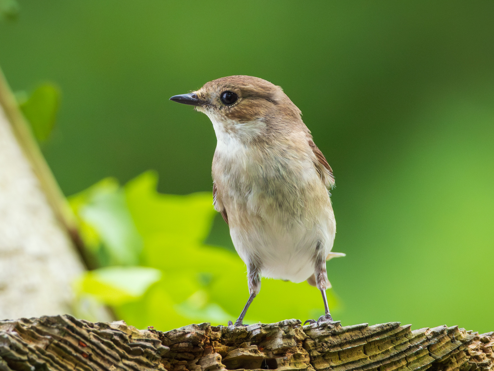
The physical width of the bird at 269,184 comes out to 4 cm.
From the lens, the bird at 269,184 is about 23 cm away.
